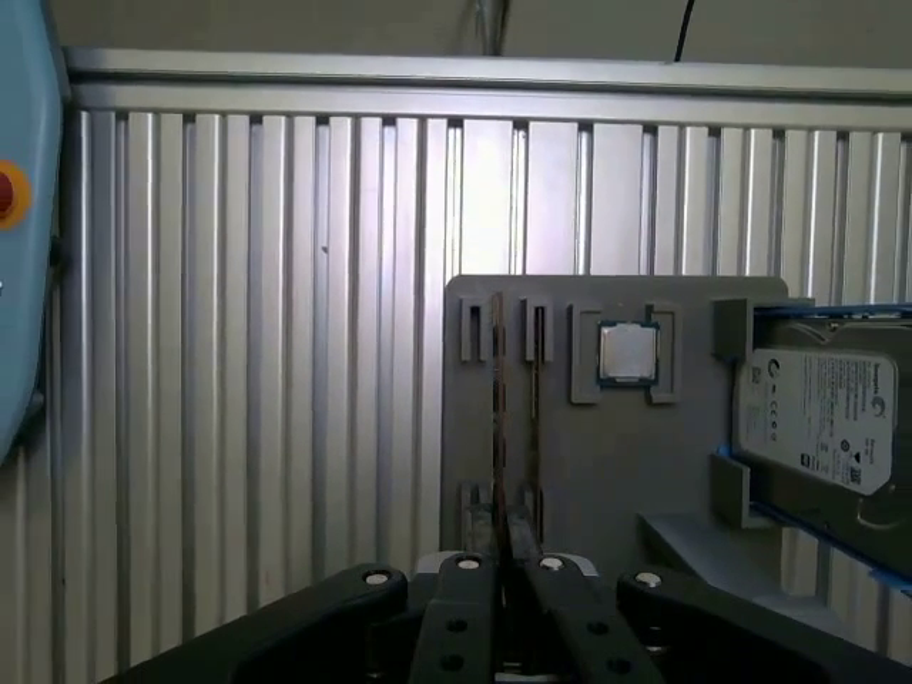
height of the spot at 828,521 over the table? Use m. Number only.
0.089
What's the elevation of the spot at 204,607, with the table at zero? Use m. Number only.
0.000
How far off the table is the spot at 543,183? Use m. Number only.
0.000
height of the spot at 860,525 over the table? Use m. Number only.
0.108
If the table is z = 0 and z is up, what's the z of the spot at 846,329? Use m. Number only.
0.098
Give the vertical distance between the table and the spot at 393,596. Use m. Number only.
0.235
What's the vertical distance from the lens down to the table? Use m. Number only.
0.338
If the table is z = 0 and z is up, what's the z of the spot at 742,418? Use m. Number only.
0.021
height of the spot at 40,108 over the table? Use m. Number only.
0.040
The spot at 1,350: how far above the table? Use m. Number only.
0.039
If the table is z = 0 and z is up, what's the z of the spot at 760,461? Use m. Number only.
0.038
